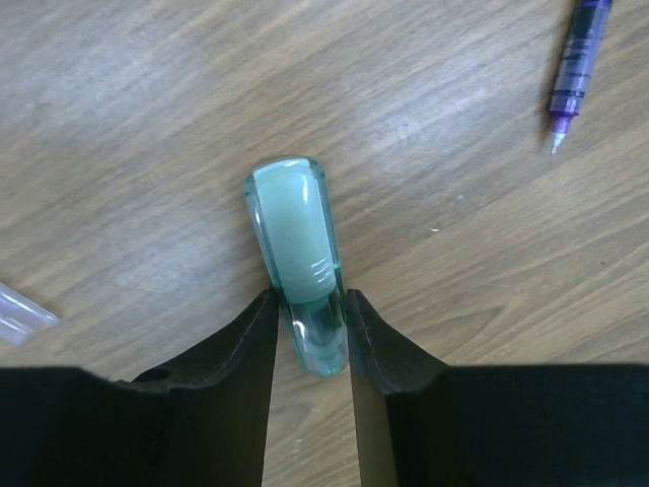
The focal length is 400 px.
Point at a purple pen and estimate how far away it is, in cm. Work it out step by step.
Pixel: (580, 61)
Edge pixels: (556, 69), (589, 78)
Apparent size = √((589 - 556)² + (78 - 69)²) = 34 px
Physical size ≈ 1.1 cm
Distance = focal length × physical size / apparent size = 400 × 1.1 / 34 = 12.9 cm
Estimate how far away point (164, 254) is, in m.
0.14
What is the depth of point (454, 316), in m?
0.16
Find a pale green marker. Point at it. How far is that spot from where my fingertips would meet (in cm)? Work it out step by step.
Where the fingertips would meet: at (310, 298), depth ≈ 14.9 cm
Pale green marker: at (294, 238), depth ≈ 13.2 cm
Forward = object depth - fingertip depth = 13.2 - 14.9 = -1.7 cm
Right of the fingertips ≈ -0.5 cm
Down from the fingertips ≈ -2.2 cm
Total distance = √(forward² + right² + down²) = √((-1.7)² + (-0.5)² + (-2.2)²) = 2.8 cm
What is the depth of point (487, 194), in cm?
14.8
